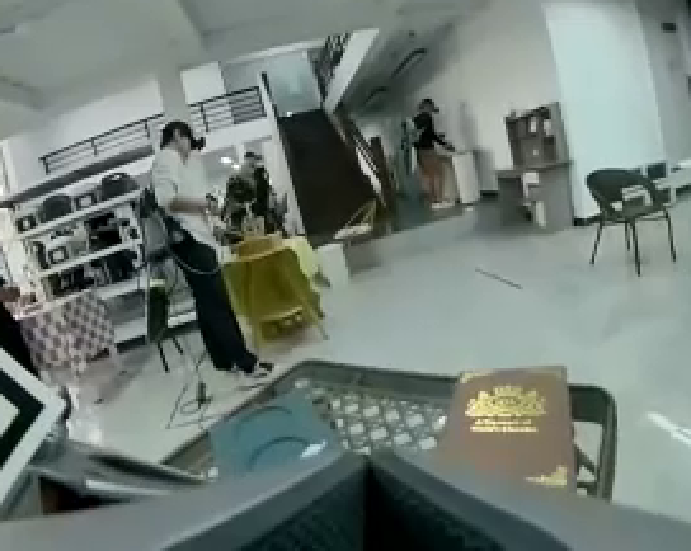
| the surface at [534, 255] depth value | 314 centimeters |
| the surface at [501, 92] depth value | 418 centimeters |
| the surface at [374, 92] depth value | 535 centimeters |
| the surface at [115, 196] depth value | 336 centimeters |
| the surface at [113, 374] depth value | 301 centimeters |
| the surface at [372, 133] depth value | 555 centimeters |
